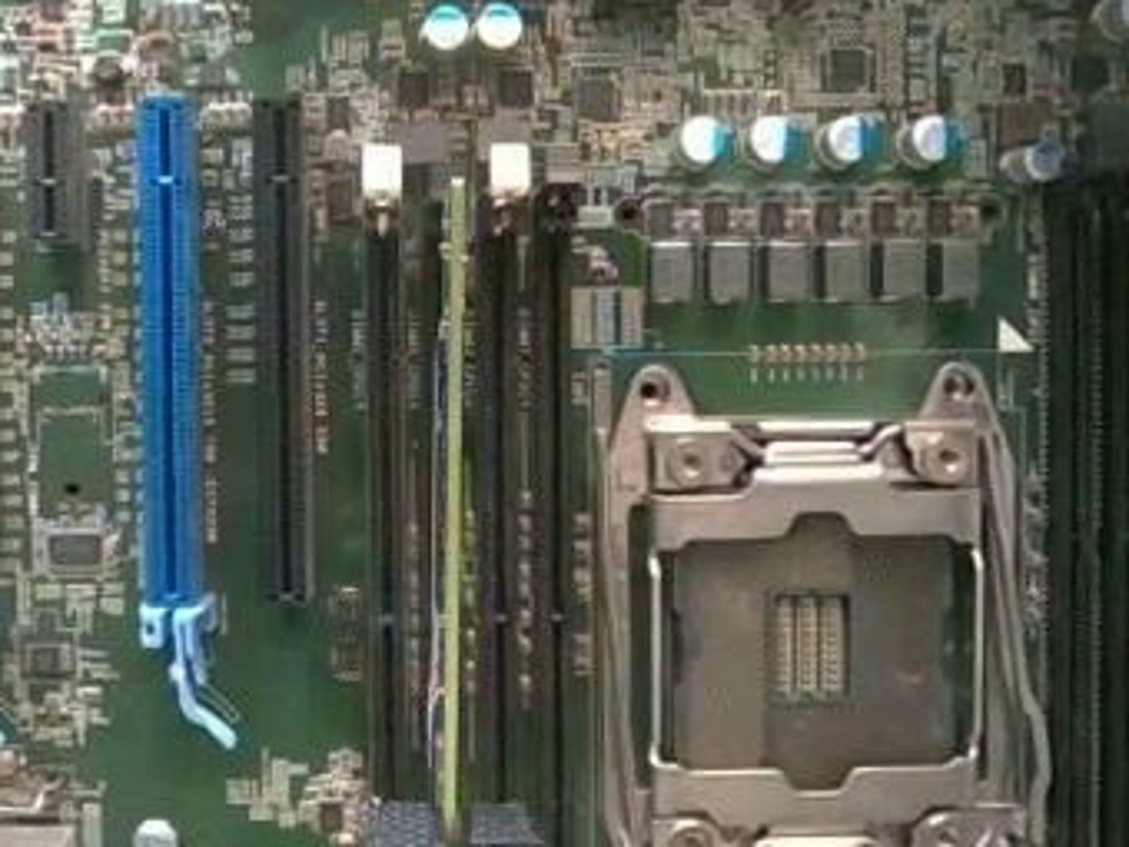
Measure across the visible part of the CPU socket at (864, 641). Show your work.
True span: about 7.9 cm
Endpoints: (595, 645), (1027, 640)
Span in pixels = sqrt((1027 - 595)^2 + (645 - 640)^2) = 432 px
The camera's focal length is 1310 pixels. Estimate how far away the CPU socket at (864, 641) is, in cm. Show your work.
Distance from the camera = focal length * true span / span in pixels = 1310 * 7.9 / 432 = 24.0 cm
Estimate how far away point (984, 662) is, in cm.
24.2
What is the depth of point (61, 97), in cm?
24.3
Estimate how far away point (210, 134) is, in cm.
24.3
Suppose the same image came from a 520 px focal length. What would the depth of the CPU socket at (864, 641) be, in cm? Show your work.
Distance from the camera = focal length * true span / span in pixels = 520 * 7.9 / 432 = 9.5 cm
